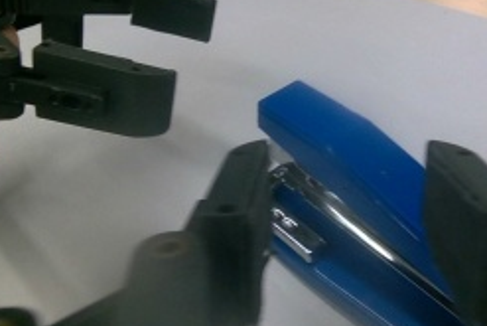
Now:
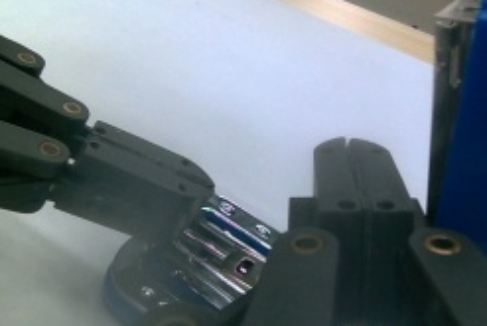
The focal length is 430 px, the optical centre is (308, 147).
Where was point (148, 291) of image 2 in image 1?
[285, 217]
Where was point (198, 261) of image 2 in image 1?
[317, 196]
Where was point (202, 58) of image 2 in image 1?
[324, 49]
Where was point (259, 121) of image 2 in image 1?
[373, 97]
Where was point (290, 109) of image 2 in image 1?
[403, 86]
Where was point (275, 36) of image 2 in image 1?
[390, 25]
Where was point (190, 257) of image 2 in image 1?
[310, 193]
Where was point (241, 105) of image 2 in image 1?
[358, 85]
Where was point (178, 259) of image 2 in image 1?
[301, 195]
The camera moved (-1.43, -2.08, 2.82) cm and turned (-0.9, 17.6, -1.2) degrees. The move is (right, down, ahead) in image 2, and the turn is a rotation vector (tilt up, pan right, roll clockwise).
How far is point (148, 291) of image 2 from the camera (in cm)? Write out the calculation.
Same point in image 1: (285, 217)
Lens distortion: small
Without the rotation = (285, 217) rotated by (0.9, -17.6, 1.2) degrees = (145, 213)
Parallax in y = 213 - 291 = -78 px
Pixels from centre = 213 - 147 = 66 px
Depth = (focal length * move down - pixels from centre * move ahead) / parallax = (430 * (-2.08) - 66 * 2.82) / (-78) = (-894.4 - 186.12) / (-78) = -1080.52 / (-78) = 13.9 cm
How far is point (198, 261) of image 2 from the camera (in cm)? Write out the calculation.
Same point in image 1: (317, 196)
Lens distortion: small
Without the rotation = (317, 196) rotated by (0.9, -17.6, 1.2) degrees = (181, 190)
Parallax in y = 190 - 261 = -71 px
Pixels from centre = 190 - 147 = 43 px
Depth = (focal length * move down - pixels from centre * move ahead) / parallax = (430 * (-2.08) - 43 * 2.82) / (-71) = (-894.4 - 121.26) / (-71) = -1015.66 / (-71) = 14.3 cm
